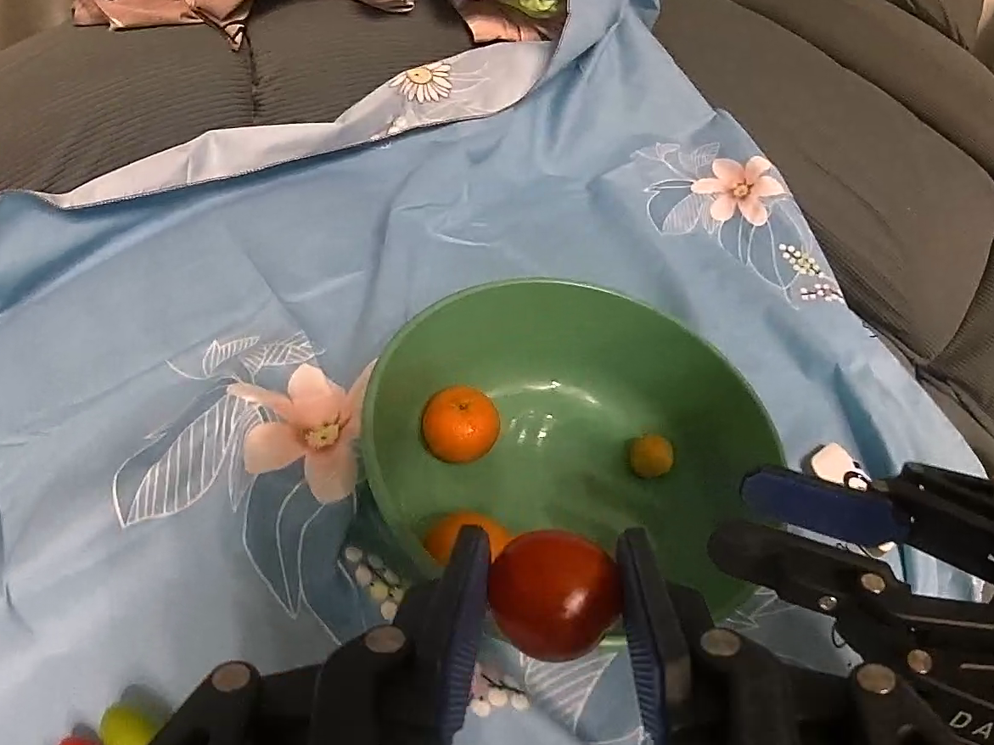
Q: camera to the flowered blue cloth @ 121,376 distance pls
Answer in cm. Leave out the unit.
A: 24.6
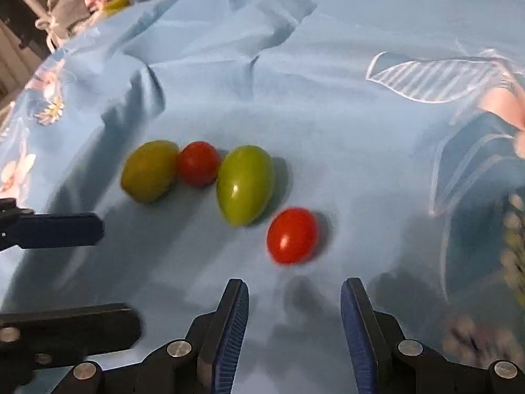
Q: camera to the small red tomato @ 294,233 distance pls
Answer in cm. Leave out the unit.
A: 15.3
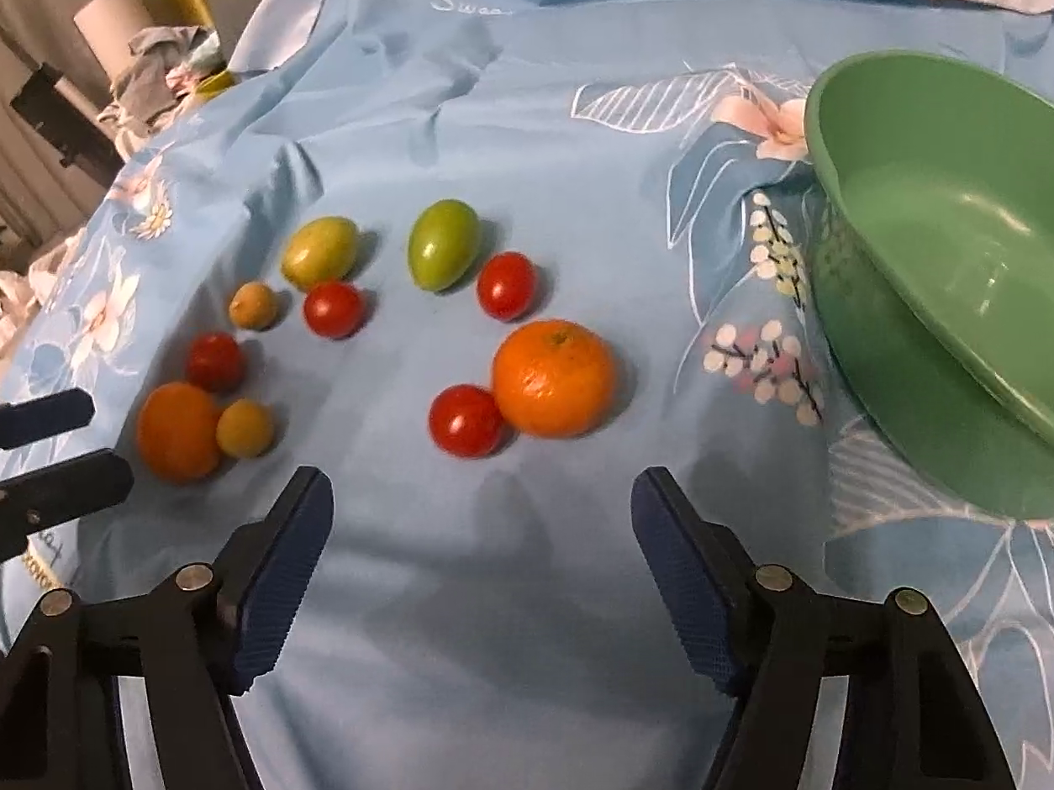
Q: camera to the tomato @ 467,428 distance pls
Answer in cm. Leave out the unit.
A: 17.5
